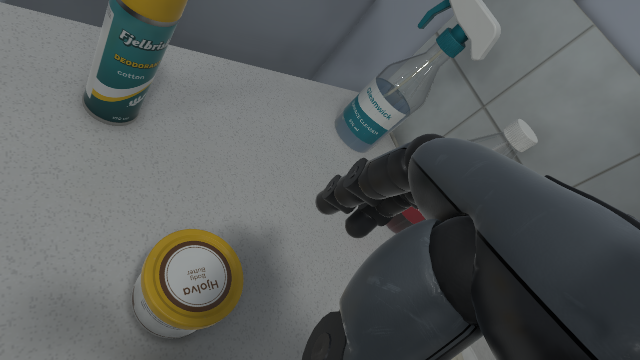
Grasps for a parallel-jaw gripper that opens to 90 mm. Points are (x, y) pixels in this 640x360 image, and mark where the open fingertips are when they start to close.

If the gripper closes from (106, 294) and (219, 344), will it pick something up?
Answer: Yes

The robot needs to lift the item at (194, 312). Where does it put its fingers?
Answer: [[138, 245], [223, 331]]

